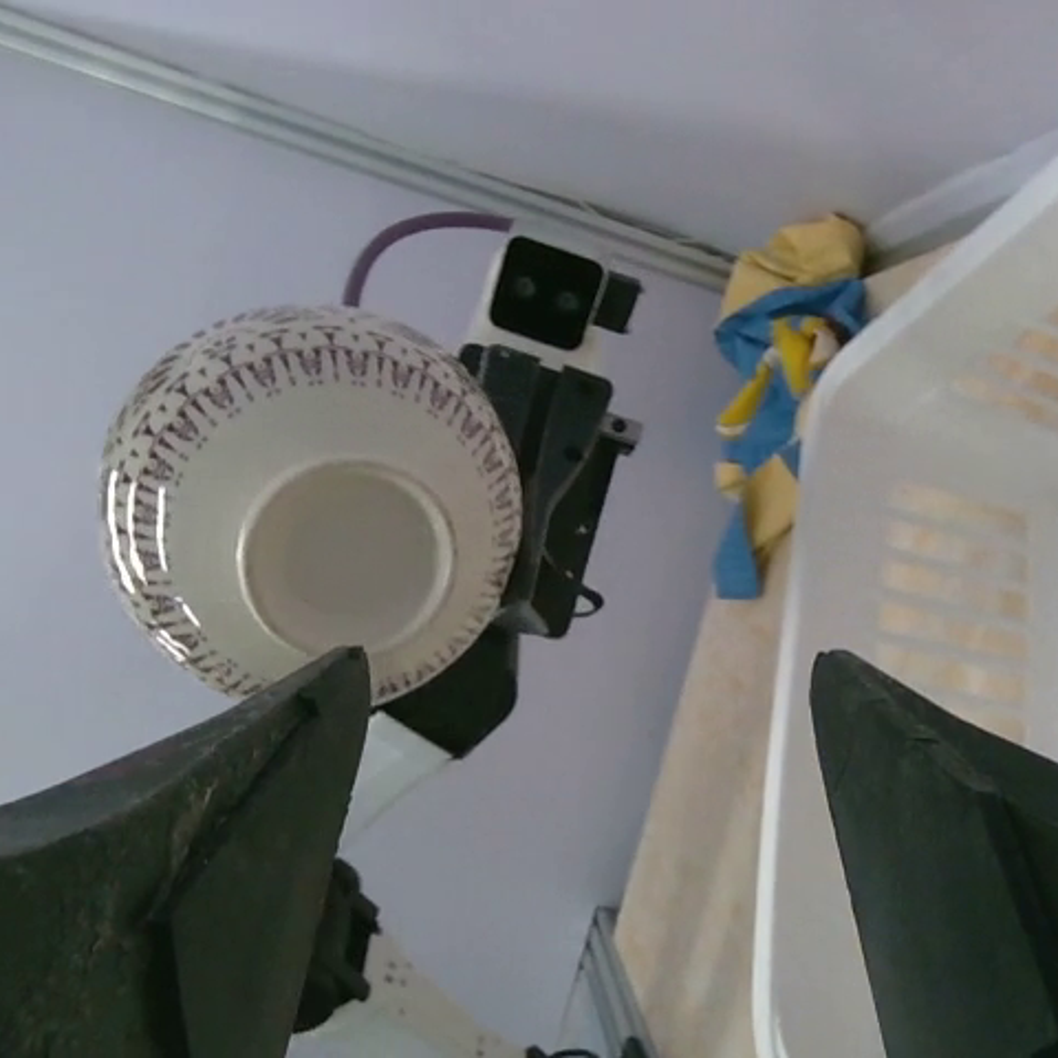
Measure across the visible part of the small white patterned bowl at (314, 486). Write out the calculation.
Real size ≈ 10.1 cm
Opposite edges: (102, 504), (521, 504)
Apparent size = 521 − 102 = 419 px
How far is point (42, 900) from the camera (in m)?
0.062
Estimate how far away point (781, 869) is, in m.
0.337
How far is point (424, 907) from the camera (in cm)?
96.6
